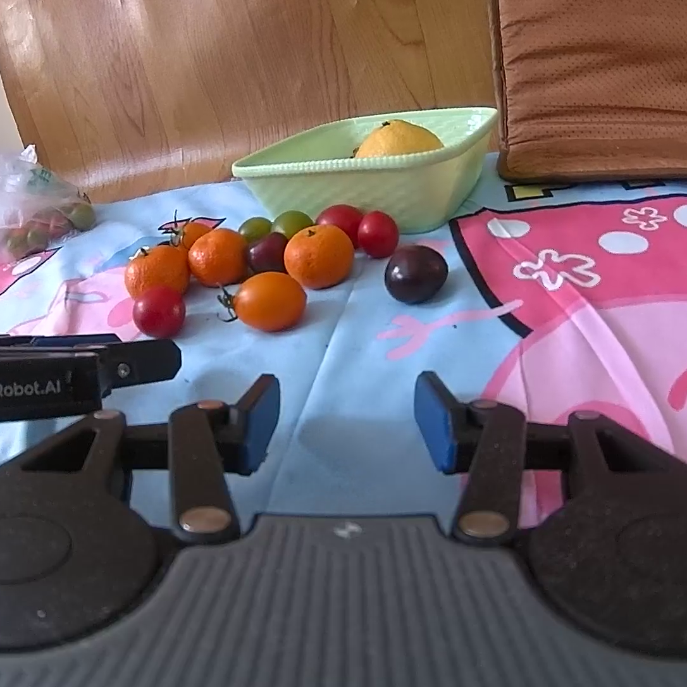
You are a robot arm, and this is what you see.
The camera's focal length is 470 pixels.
<question>If the orange tomato @ (269, 301) were exchanged with the dark plum, would the orange tomato @ (269, 301) have to travel rightward in the camera's view? Format: JSON</question>
<answer>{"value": "yes"}</answer>
<question>Placing cropped thumbnails of the dark plum and the orange tomato @ (269, 301) side by side in their original left-to-right order, which would be at the left end, the dark plum or the orange tomato @ (269, 301)? Format: JSON</question>
<answer>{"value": "the orange tomato"}</answer>
